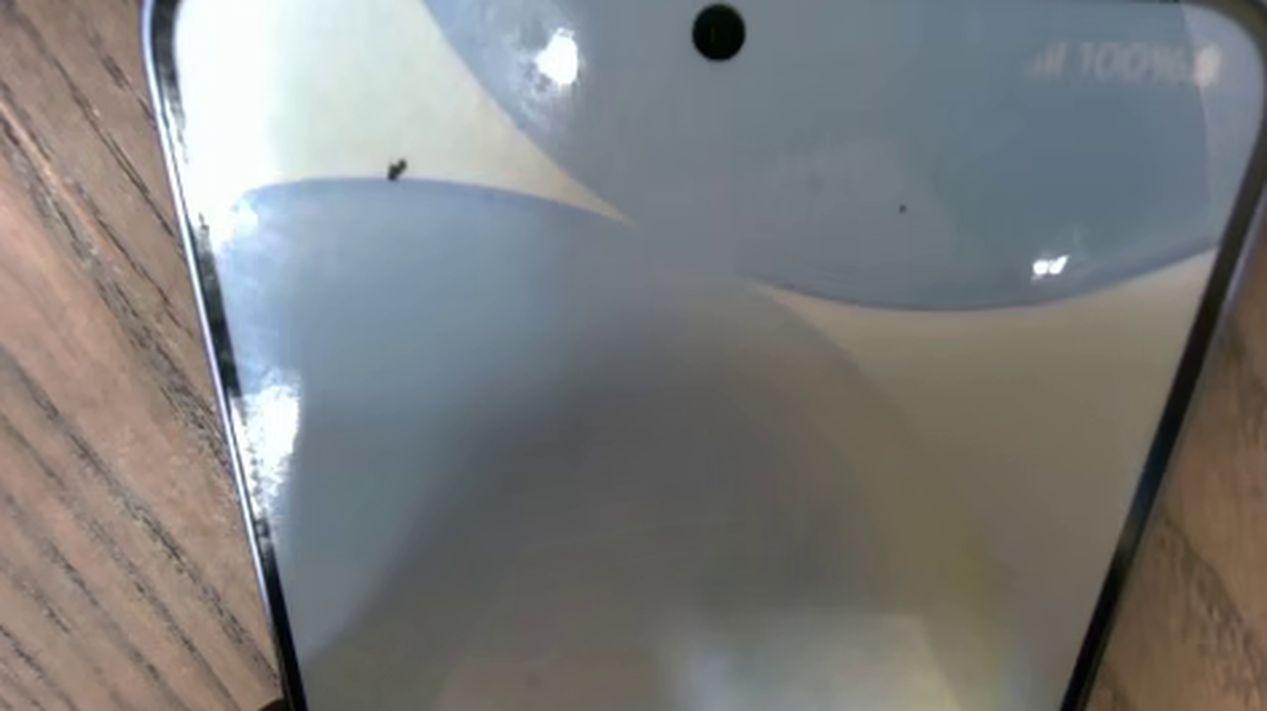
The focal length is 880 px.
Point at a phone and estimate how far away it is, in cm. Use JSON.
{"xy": [688, 495], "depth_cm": 7.3}
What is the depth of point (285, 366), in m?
0.068
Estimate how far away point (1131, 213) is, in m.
0.062
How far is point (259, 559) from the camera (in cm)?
7.7
